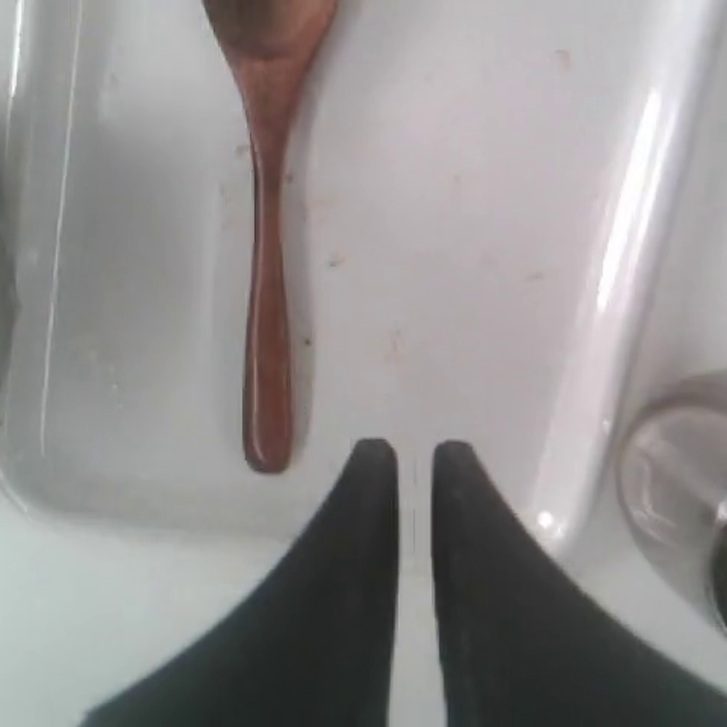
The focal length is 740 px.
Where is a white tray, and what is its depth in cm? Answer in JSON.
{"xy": [486, 150], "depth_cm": 24.9}
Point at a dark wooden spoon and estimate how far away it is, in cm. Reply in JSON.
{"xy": [268, 38], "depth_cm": 22.7}
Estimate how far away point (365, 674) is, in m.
0.06
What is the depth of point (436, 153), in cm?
24.8
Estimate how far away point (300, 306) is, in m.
0.25
